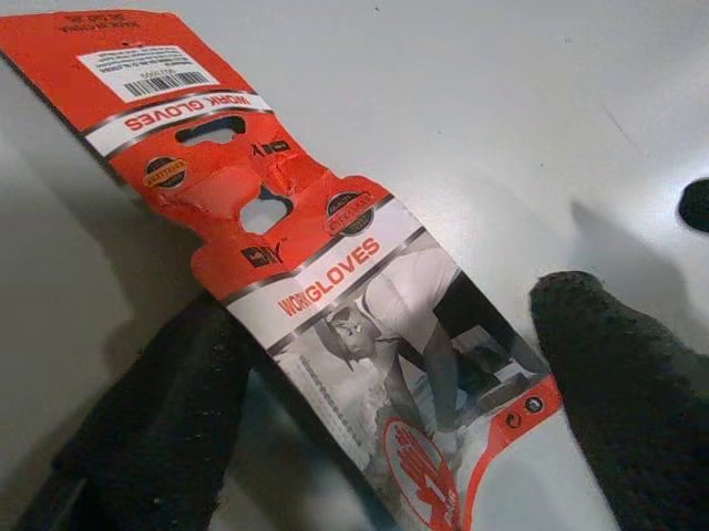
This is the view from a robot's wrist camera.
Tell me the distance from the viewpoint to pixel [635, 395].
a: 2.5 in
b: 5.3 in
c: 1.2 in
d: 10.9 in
a
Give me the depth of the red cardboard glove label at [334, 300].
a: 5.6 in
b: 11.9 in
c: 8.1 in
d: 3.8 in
d
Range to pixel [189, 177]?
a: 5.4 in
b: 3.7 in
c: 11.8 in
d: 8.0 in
b
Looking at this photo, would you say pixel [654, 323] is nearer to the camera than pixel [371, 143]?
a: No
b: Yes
b
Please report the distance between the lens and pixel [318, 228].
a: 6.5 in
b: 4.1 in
b
